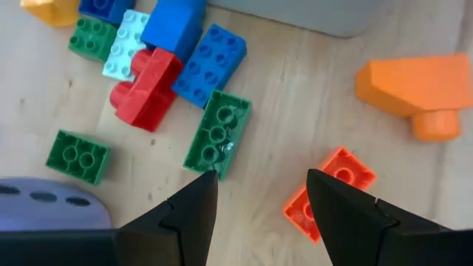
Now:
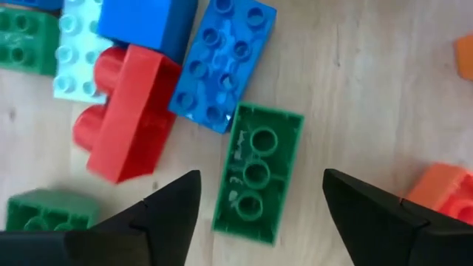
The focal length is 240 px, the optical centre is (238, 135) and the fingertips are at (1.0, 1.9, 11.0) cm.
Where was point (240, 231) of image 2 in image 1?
[200, 169]
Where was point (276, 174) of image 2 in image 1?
[229, 136]
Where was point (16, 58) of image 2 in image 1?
[88, 46]
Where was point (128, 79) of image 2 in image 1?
[150, 67]
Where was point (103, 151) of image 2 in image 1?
[126, 106]
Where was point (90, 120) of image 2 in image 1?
[122, 89]
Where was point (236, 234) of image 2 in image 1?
[197, 171]
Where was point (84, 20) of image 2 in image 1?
[132, 32]
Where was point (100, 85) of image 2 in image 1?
[133, 69]
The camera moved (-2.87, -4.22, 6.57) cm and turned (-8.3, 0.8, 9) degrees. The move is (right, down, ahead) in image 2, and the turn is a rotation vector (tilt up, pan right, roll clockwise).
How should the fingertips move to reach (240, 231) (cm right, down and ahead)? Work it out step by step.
Match in image 1: (200, 169)
Lens distortion: small
With the camera's turn undone = (200, 169) rotated by (8.3, -0.8, -9) degrees = (200, 140)
Disparity in y = 140 - 231 = -91 px
Pixels from centre = 140 - 135 = 5 px
Depth = (focal length × move down - pixels from centre × move ahead) / disparity = (240 × (-4.22) - 5 × 6.57) / (-91) = (-1012.8 - 32.85) / (-91) = -1045.65 / (-91) = 11.5 cm
Right of the camera = (x - centre x) × depth / focal length = (240 - 238) × 11.5 / 240 = 0.1 cm
Down from the camera = (y - centre y) × depth / focal length = (231 - 135) × 11.5 / 240 = 4.6 cm
From the fingertips = (right, down, depth) - fingertips = (0.1, 4.6, 11.5) - (1.0, 1.9, 11.0) = (-0.9, 2.7, 0.5) cm
Would closing now pinch that exact spot? no
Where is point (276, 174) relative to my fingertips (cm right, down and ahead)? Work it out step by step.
Match in image 1: (229, 136)
Lens distortion: small
With the camera's turn undone = (229, 136) rotated by (8.3, -0.8, -9) degrees = (223, 103)
Disparity in y = 103 - 174 = -71 px
Pixels from centre = 103 - 135 = -32 px
Depth = (focal length × move down - pixels from centre × move ahead) / disparity = (240 × (-4.22) - (-32) × 6.57) / (-71) = (-1012.8 - (-210.24)) / (-71) = -802.56 / (-71) = 11.3 cm
Right of the camera = (x - centre x) × depth / focal length = (276 - 238) × 11.3 / 240 = 1.8 cm
Down from the camera = (y - centre y) × depth / focal length = (174 - 135) × 11.3 / 240 = 1.8 cm
From the fingertips = (right, down, depth) - fingertips = (1.8, 1.8, 11.3) - (1.0, 1.9, 11.0) = (0.8, -0.1, 0.3) cm
Would closing now pinch that exact spot? yes
